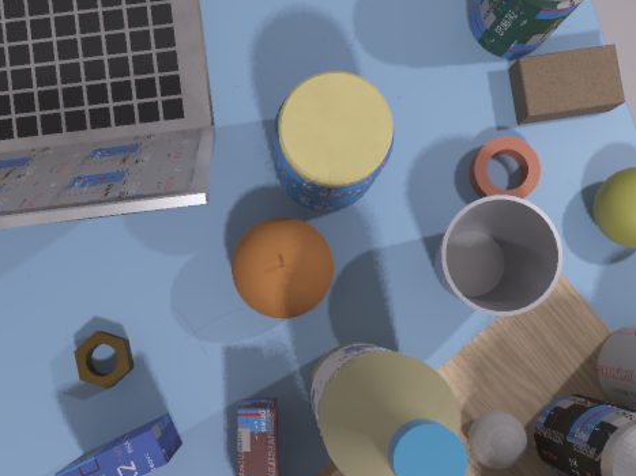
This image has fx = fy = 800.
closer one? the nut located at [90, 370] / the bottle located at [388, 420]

the bottle

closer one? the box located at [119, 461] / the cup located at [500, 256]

the box

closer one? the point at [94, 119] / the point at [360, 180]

the point at [360, 180]

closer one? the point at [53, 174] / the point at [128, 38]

the point at [53, 174]

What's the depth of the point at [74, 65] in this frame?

62.1 centimeters

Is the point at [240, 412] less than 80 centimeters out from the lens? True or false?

true

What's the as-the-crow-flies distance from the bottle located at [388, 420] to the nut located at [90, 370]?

30.9 centimeters

